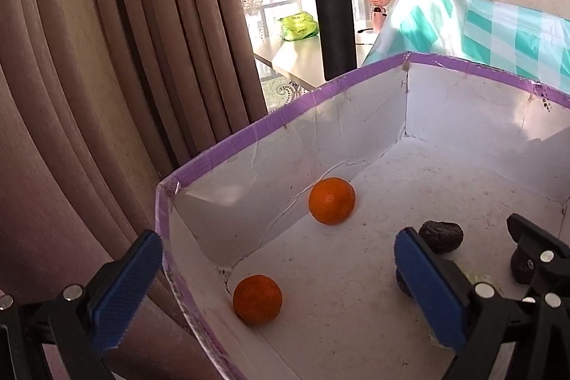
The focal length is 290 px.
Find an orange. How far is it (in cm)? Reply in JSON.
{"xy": [332, 195], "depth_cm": 24.7}
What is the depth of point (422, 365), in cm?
13.7
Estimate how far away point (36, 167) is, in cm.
13.7
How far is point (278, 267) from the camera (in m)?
0.238
